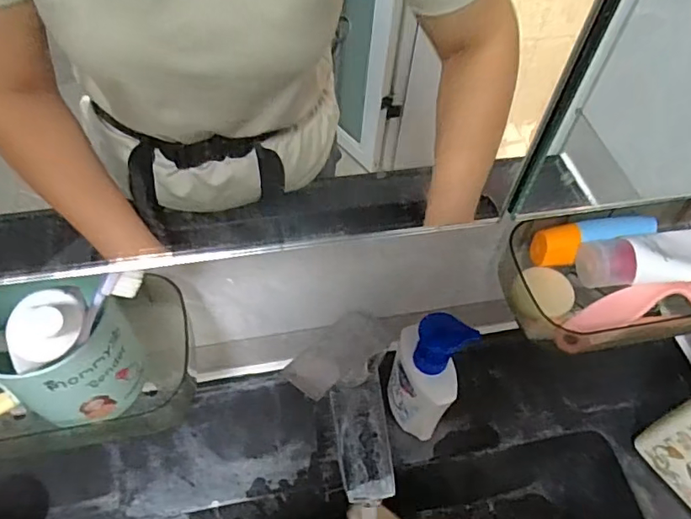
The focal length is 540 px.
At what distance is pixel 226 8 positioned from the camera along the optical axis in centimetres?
44.9

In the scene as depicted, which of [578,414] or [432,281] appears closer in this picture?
[432,281]

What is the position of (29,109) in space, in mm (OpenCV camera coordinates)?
(-283, -134, 484)

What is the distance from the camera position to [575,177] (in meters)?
0.78

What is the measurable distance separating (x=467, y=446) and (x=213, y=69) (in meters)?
0.44

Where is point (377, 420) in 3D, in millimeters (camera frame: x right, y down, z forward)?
(25, 124, 416)

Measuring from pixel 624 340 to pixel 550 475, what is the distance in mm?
254

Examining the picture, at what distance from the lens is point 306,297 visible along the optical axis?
0.48 meters

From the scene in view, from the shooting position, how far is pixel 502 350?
1.954ft

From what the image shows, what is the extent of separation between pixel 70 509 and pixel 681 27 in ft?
2.50

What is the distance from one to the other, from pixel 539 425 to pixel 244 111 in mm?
438

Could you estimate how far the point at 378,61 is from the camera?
1.65 metres

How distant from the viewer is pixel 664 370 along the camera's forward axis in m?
0.60

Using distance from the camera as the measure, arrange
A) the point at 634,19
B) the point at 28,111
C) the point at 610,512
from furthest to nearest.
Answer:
1. the point at 634,19
2. the point at 610,512
3. the point at 28,111

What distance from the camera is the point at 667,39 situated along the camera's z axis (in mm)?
584

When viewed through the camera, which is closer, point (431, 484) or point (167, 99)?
point (167, 99)

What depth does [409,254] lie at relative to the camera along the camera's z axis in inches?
18.68

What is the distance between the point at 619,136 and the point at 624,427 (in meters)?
0.35

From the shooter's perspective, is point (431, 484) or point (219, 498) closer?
point (219, 498)

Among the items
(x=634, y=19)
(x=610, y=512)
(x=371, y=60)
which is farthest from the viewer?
(x=371, y=60)

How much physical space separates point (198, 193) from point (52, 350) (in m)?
0.43

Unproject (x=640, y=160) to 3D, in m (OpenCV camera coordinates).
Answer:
(0.354, -0.118, 0.648)

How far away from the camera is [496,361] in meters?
0.59
